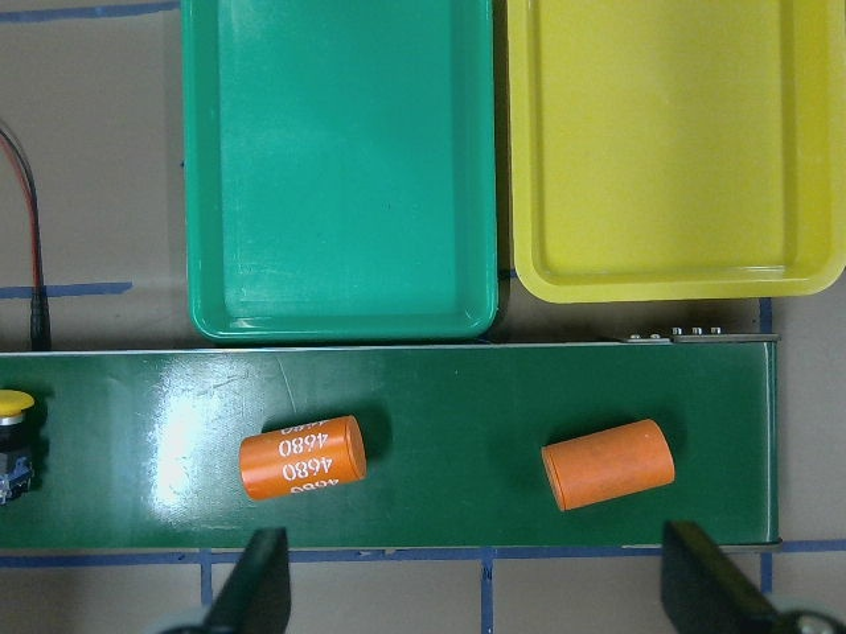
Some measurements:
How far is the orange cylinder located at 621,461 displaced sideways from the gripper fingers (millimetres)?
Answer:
right: 125 millimetres
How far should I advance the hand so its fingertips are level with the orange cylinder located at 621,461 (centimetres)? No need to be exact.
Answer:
27 centimetres
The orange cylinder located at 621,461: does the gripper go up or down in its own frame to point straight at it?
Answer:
down
